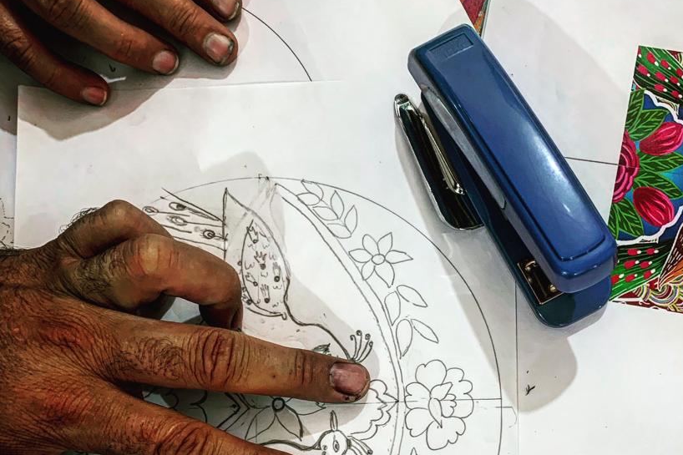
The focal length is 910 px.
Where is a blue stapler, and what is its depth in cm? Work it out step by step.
Location: (505, 176)
Edge pixels: (420, 46), (593, 309)
Size in pixels = √((593 - 420)² + (309 - 46)²) = 315 px
Actual size ≈ 12.2 cm
Depth = focal length · actual size / size in pixels = 910 · 12.2 / 315 = 35.2 cm
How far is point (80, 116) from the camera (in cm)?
40.3
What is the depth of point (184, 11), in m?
0.394
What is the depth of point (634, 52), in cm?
38.6
